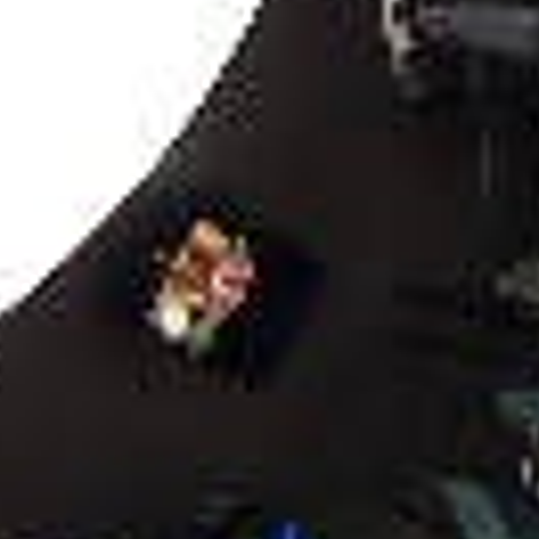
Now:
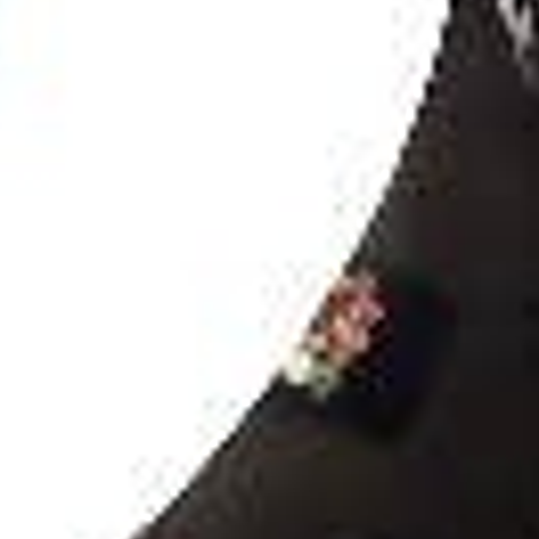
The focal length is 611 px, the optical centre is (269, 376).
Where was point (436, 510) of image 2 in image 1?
[305, 473]
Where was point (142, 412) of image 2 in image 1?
[23, 202]
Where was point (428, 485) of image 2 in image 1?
[297, 448]
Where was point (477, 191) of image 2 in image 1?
[349, 176]
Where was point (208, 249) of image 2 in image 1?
[84, 86]
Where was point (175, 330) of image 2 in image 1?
[54, 142]
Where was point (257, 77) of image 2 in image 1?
out of view
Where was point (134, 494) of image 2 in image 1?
[10, 270]
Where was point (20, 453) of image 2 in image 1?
out of view
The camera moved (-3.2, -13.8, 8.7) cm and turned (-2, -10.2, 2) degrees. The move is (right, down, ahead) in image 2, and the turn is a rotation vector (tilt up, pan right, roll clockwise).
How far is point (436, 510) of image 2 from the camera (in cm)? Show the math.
In image 1: (305, 473)
Lens distortion: too large to triangulate
Estimated depth ≈ 144.2 cm
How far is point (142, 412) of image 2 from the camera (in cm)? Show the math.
In image 1: (23, 202)
Lens distortion: too large to triangulate
Estimated depth ≈ 30.1 cm
